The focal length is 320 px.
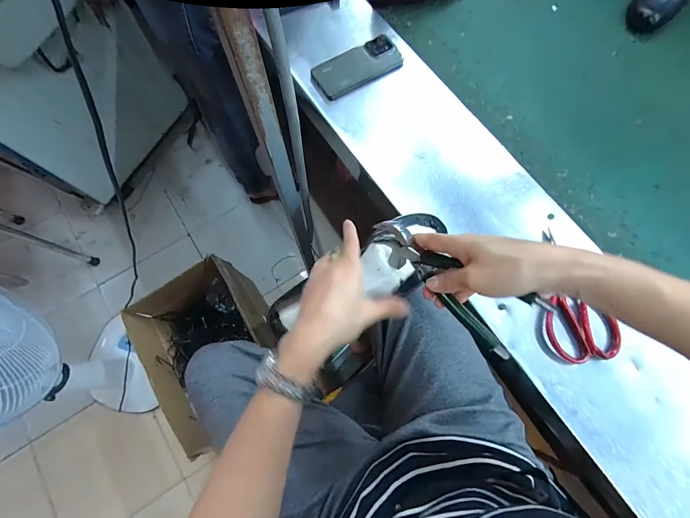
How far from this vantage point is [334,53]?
2.169 feet

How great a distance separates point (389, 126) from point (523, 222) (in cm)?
29.2

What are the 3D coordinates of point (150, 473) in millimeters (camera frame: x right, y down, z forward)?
(-707, 778, 1169)

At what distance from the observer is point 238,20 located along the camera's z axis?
298mm

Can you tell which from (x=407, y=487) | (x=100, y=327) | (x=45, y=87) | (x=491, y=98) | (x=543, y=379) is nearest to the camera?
(x=407, y=487)

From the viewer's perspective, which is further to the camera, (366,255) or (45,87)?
(45,87)

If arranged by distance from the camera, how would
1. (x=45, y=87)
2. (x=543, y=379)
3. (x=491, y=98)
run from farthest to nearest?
1. (x=45, y=87)
2. (x=491, y=98)
3. (x=543, y=379)

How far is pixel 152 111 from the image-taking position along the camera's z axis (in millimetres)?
1296

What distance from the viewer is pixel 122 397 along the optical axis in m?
1.102

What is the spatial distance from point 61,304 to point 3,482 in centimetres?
60.8

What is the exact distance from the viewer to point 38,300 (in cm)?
129.6

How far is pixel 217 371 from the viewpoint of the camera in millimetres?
471

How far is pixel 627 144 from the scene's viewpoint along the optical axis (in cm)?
61.2

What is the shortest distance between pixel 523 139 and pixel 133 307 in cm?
103.6

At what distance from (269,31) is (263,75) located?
44 mm

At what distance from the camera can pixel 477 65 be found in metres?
0.667

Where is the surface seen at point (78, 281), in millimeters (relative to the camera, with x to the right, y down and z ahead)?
(-1058, 89, 1280)

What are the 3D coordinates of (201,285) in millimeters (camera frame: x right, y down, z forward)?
(-442, 80, 992)

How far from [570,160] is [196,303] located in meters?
1.023

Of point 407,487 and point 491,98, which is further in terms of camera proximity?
point 491,98

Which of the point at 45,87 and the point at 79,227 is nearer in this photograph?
the point at 45,87

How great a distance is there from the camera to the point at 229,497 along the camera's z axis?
0.817 feet

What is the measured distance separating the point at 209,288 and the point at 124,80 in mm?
797
